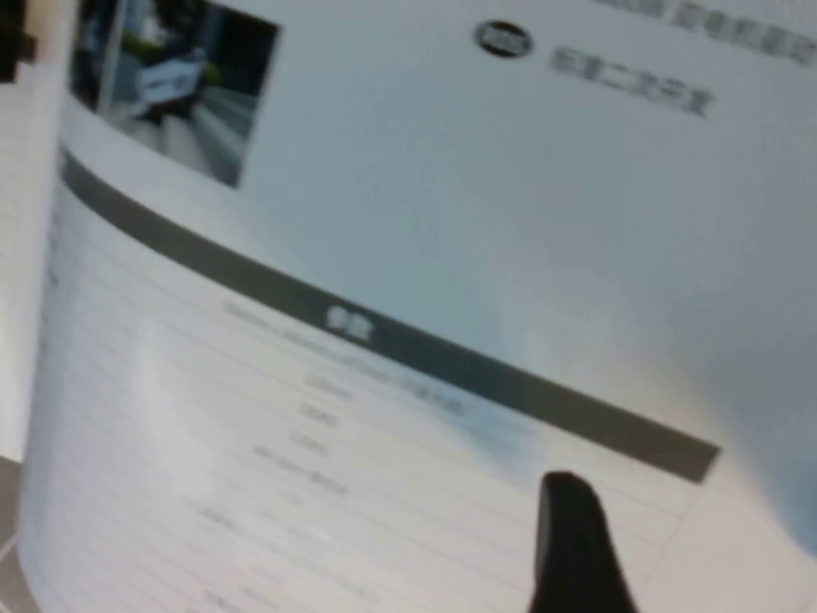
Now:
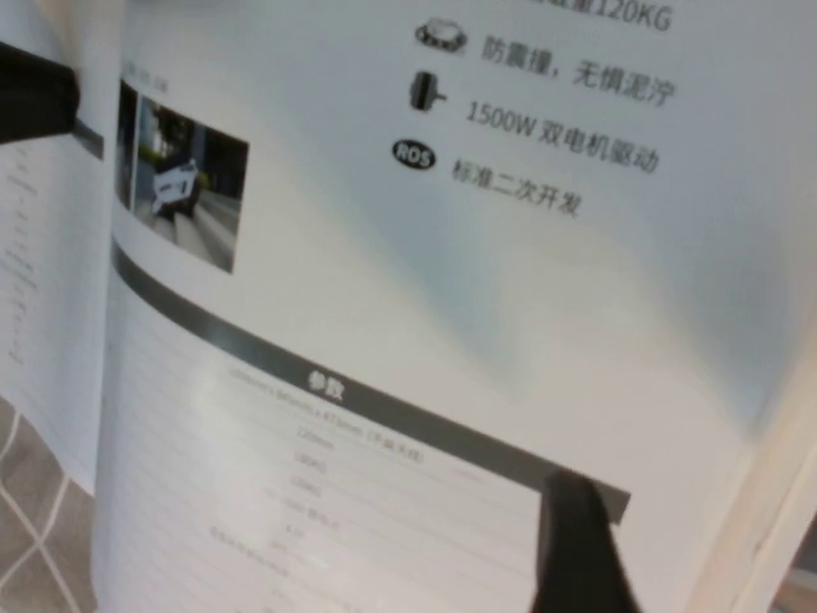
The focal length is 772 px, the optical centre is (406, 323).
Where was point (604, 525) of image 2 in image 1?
on the gripper
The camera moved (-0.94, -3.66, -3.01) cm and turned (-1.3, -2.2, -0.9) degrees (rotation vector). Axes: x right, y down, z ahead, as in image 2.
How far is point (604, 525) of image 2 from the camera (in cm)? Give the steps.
In image 1: it moves with the camera, so can't triangulate
Depth ≈ 9.9 cm
